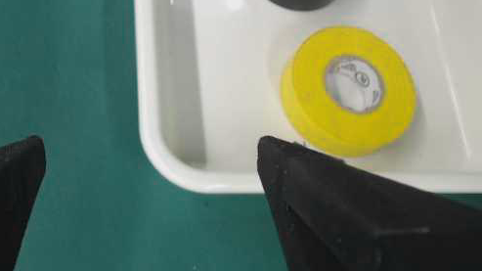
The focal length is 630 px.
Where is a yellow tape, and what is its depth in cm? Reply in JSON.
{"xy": [341, 61], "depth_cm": 35.6}
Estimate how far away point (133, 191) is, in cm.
32.4
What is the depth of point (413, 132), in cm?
36.8
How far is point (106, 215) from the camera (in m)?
0.317
